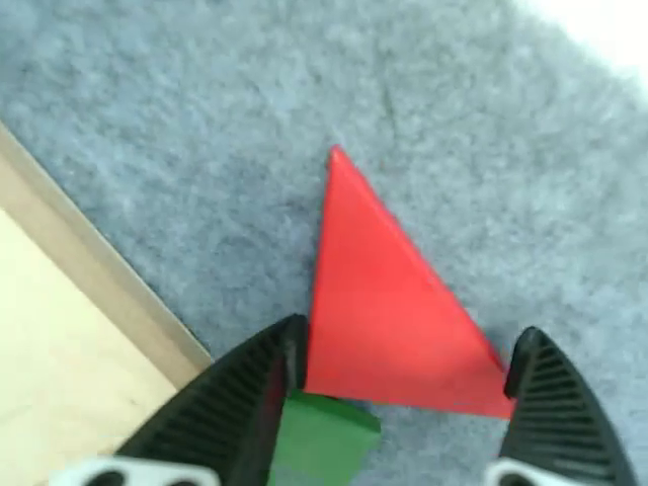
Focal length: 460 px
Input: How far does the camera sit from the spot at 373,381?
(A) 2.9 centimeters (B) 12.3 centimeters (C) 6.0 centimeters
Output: (B)
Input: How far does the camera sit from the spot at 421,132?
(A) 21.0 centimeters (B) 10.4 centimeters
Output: (B)
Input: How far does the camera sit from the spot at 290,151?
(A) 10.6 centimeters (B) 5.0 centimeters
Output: (A)
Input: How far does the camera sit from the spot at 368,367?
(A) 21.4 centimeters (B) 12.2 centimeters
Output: (B)
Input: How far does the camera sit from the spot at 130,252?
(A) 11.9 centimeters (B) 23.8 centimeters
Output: (A)
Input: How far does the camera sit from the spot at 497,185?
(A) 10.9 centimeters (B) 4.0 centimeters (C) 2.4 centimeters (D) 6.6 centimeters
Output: (A)
